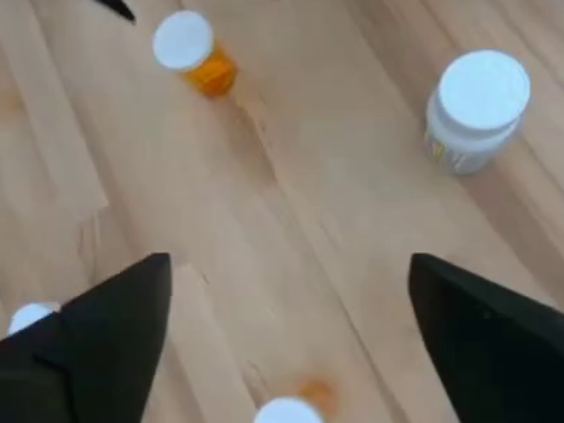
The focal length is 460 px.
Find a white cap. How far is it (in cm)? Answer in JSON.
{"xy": [185, 35], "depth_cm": 32.3}
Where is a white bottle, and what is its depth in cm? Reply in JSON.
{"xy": [482, 95], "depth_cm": 23.4}
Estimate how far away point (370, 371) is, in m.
0.316
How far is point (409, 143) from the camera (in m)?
0.333
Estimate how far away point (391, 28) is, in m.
0.350
